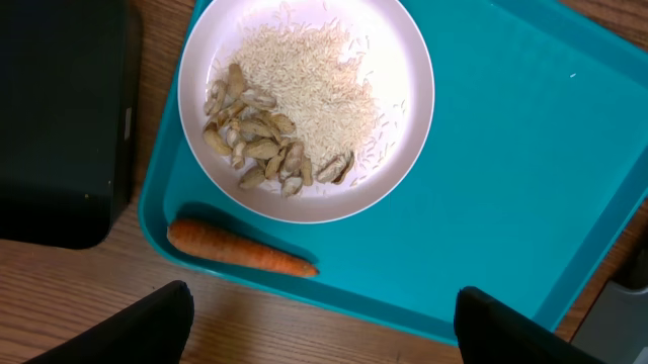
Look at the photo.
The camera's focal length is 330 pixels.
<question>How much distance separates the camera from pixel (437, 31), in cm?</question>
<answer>Pixel (437, 31) is at a depth of 25.4 cm.</answer>
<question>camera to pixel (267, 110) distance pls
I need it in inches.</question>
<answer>The z-distance from the camera to pixel (267, 110) is 9.5 in.</answer>
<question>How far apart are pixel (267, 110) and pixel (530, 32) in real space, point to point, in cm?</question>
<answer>The actual distance between pixel (267, 110) and pixel (530, 32) is close to 21.8 cm.</answer>
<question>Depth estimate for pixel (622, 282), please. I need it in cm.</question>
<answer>The camera is separated from pixel (622, 282) by 33.6 cm.</answer>
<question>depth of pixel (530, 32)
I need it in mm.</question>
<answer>The estimated depth of pixel (530, 32) from the camera is 261 mm.</answer>
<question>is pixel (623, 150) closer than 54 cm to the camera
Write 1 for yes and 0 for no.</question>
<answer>1</answer>
